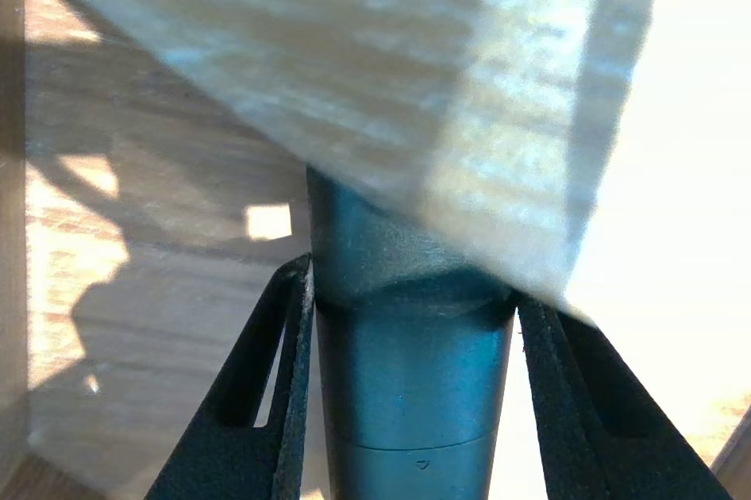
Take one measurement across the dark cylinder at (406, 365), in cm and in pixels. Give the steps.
Actual span ≈ 4.9 cm
Opposite edges: (320, 371), (506, 359)
Span in the image = √((506 − 320)² + (371 − 359)²) = 186 px
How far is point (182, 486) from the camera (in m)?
0.074
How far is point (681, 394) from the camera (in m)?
0.185
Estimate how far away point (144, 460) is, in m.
0.167
